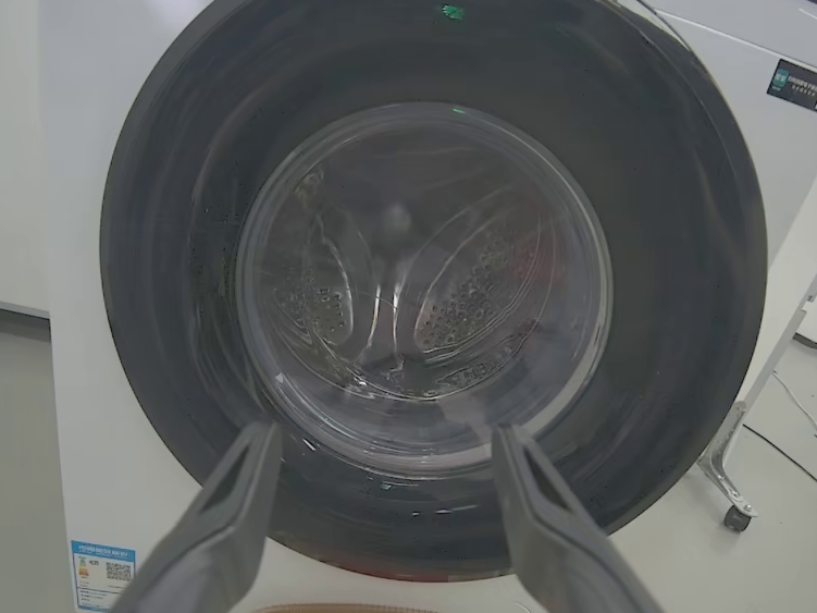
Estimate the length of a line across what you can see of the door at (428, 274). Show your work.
Physical size ≈ 45.8 cm
Opposite edges: (101, 274), (765, 274)
Apparent size = 765 - 101 = 664 px
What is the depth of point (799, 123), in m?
0.348
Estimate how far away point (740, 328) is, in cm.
35.2
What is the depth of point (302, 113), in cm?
36.1
